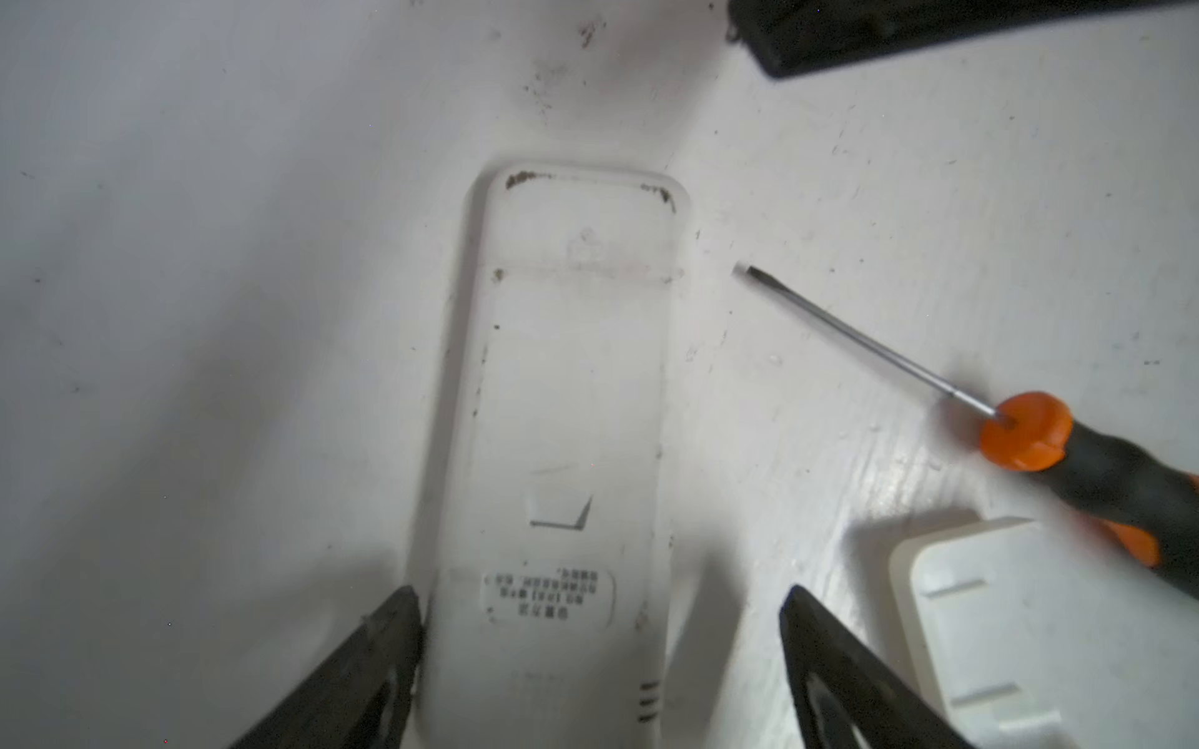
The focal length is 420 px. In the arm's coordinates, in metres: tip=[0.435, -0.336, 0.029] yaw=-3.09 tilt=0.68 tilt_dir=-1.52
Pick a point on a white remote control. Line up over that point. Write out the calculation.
White remote control: at (557, 416)
Going straight down, the gripper lands at: (593, 608)
Error right in the picture ≈ -0.009 m
Error up in the picture ≈ 0.040 m
Picture right, in the arm's axes = (cos(yaw), sin(yaw)) = (cos(-3.09), sin(-3.09)) = (-0.999, -0.052)
Picture up, in the arm's axes = (-sin(yaw), cos(yaw)) = (0.052, -0.999)
Move = error right × picture right + error up × picture up = -0.009 × (-0.999, -0.052) + 0.040 × (0.052, -0.999) = (0.011, -0.039) m
Target = tip + move = (0.435, -0.336) + (0.011, -0.039) = (0.446, -0.375) m
Distance to move = √(0.011² + (-0.039)²) = 0.041 m
Lined up before the move (within 0.02 m)? 0.041 ≥ 0.02, so no
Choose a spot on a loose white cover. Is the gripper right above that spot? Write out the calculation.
Loose white cover: at (994, 635)
Going straight down, the gripper lands at: (593, 608)
Error right in the picture ≈ 0.100 m
Error up in the picture ≈ -0.010 m
Picture right, in the arm's axes = (cos(yaw), sin(yaw)) = (cos(-3.09), sin(-3.09)) = (-0.999, -0.052)
Picture up, in the arm's axes = (-sin(yaw), cos(yaw)) = (0.052, -0.999)
Move = error right × picture right + error up × picture up = 0.100 × (-0.999, -0.052) + (-0.010) × (0.052, -0.999) = (-0.100, 0.005) m
Target = tip + move = (0.435, -0.336) + (-0.100, 0.005) = (0.335, -0.331) m
Distance to move = √((-0.100)² + 0.005²) = 0.100 m
Lined up (within 0.02 m)? 0.100 ≥ 0.02, so no
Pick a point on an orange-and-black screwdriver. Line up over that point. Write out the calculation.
Orange-and-black screwdriver: at (1069, 454)
Going straight down, the gripper lands at: (593, 608)
Error right in the picture ≈ 0.112 m
Error up in the picture ≈ 0.031 m
Picture right, in the arm's axes = (cos(yaw), sin(yaw)) = (cos(-3.09), sin(-3.09)) = (-0.999, -0.052)
Picture up, in the arm's axes = (-sin(yaw), cos(yaw)) = (0.052, -0.999)
Move = error right × picture right + error up × picture up = 0.112 × (-0.999, -0.052) + 0.031 × (0.052, -0.999) = (-0.110, -0.037) m
Target = tip + move = (0.435, -0.336) + (-0.110, -0.037) = (0.325, -0.373) m
Distance to move = √((-0.110)² + (-0.037)²) = 0.116 m
Lined up before the move (within 0.02 m)? 0.116 ≥ 0.02, so no
